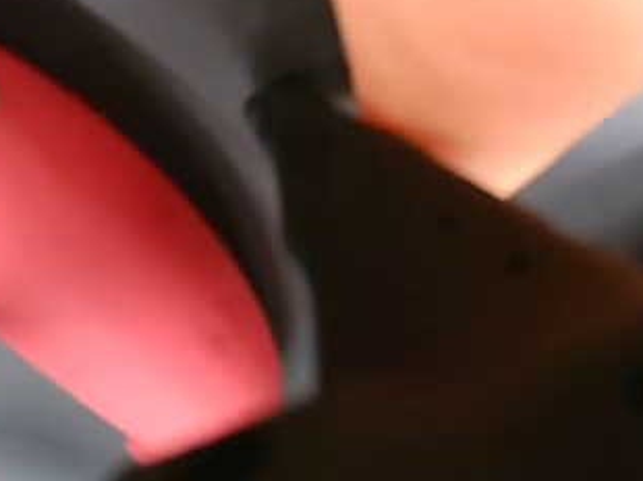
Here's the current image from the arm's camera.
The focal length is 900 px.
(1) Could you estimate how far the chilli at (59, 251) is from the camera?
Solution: around 4.9 in
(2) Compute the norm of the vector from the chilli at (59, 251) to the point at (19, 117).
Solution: around 0.8 in
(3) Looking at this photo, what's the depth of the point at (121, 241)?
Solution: around 5.1 in
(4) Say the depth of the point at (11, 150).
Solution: around 4.6 in
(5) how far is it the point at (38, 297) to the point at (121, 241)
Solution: around 0.6 in
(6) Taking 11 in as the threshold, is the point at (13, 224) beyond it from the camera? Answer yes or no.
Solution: no
